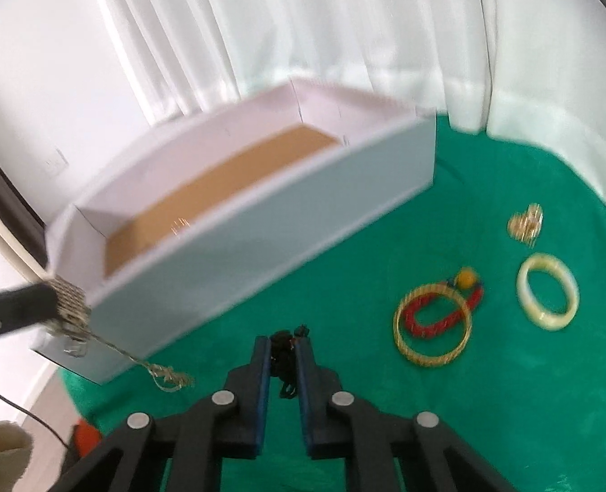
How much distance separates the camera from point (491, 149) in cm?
34.2

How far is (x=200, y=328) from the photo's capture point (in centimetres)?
25.6

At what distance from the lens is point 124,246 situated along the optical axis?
1.278 feet

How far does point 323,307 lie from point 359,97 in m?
0.28

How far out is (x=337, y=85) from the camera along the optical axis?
0.36 m

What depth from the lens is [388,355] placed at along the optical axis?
7.89 inches

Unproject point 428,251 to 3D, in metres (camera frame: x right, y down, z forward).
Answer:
(0.127, 0.004, 0.258)

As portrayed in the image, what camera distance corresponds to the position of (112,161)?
861 millimetres

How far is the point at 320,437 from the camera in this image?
61 mm

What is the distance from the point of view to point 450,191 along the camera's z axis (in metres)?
0.30

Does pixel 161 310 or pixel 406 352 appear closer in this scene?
pixel 406 352

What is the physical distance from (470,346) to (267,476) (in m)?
0.19

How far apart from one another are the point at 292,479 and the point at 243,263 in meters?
0.19

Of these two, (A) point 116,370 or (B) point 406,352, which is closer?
(B) point 406,352

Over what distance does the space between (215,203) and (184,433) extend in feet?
1.22

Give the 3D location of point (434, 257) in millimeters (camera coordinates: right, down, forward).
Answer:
(130, 9, 252)

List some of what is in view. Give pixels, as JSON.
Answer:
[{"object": "soft black cord", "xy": [286, 351]}]

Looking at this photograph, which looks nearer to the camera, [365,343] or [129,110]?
[365,343]
